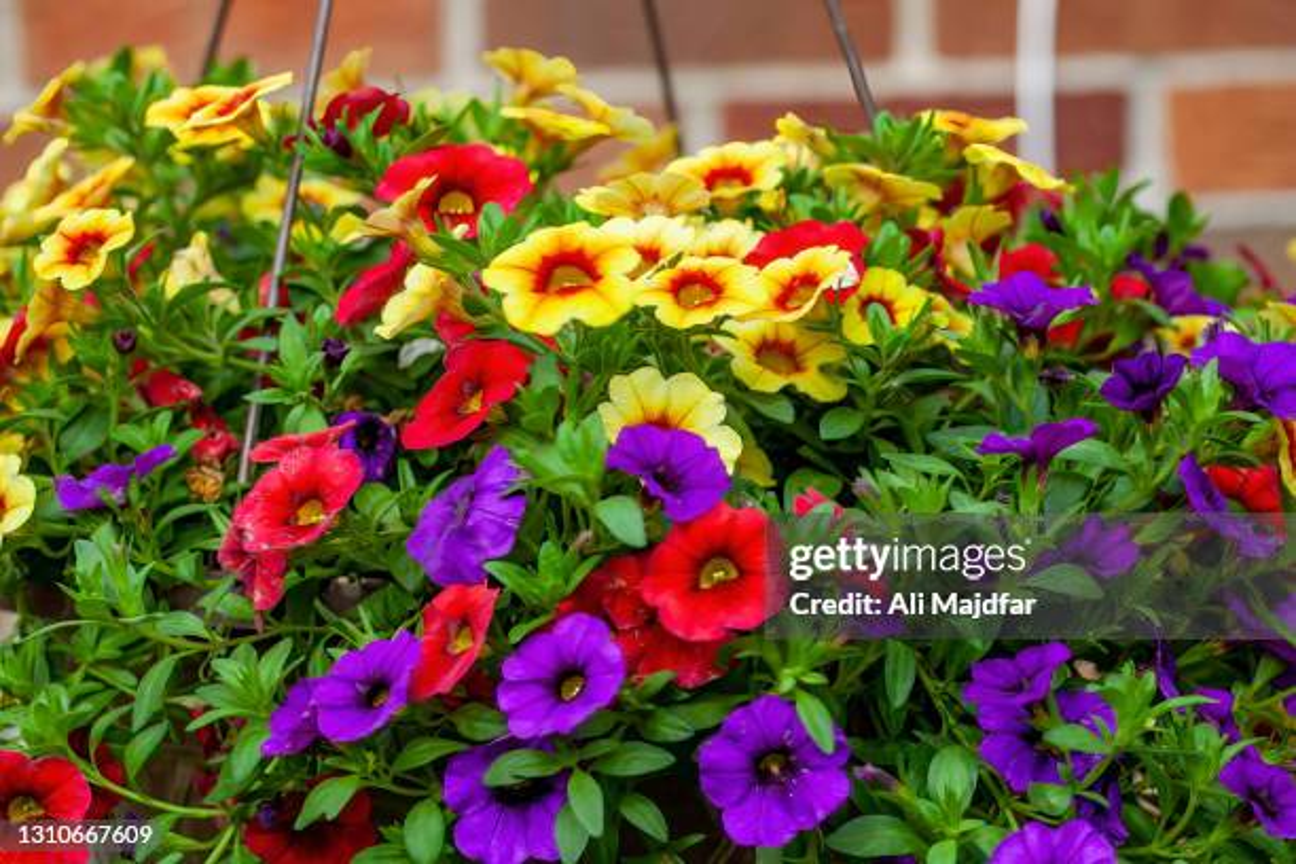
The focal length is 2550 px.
the red flower at column 642, row 625 long side (inches) ... 1.3
est. length of the yellow flower at column 564, row 278 (inches) ... 1.2
object width the green leaf at column 875, row 837 (inches) ... 0.3
the purple flower at column 771, row 774 width across (inches) ... 1.1
Euclidean the red flower at column 642, row 625–the green leaf at column 875, row 837 (inches) ... 2.5
